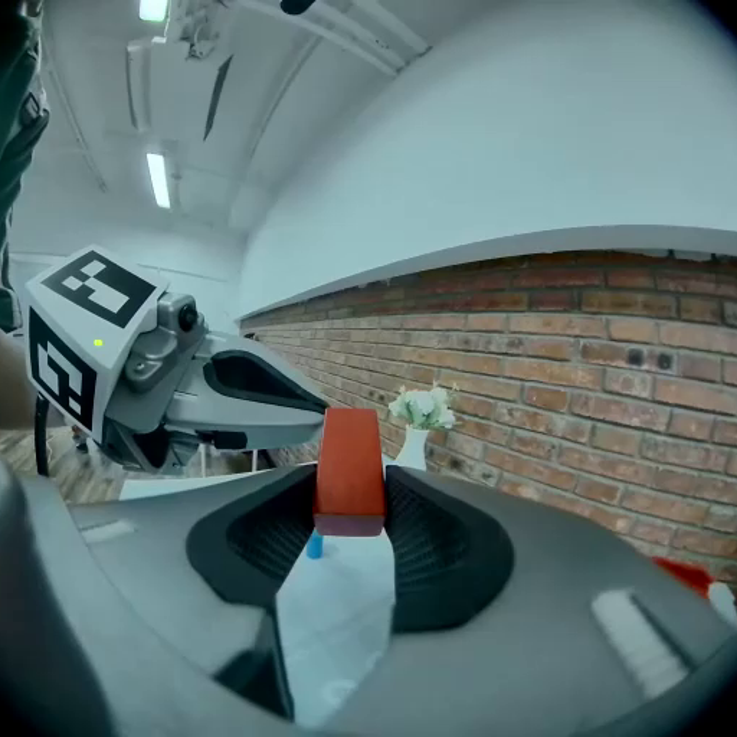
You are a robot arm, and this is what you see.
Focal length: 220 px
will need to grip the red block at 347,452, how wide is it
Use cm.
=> 3.0 cm
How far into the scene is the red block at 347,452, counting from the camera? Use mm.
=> 102 mm
